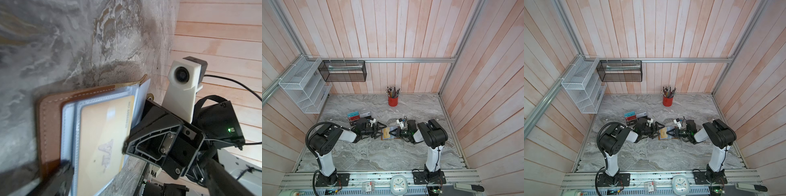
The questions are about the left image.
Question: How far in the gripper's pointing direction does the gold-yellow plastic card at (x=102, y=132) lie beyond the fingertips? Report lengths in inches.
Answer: Around 0.9 inches.

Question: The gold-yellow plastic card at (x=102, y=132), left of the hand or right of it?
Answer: Left.

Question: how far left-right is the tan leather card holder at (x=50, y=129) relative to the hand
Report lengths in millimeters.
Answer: 48 millimeters to the left.

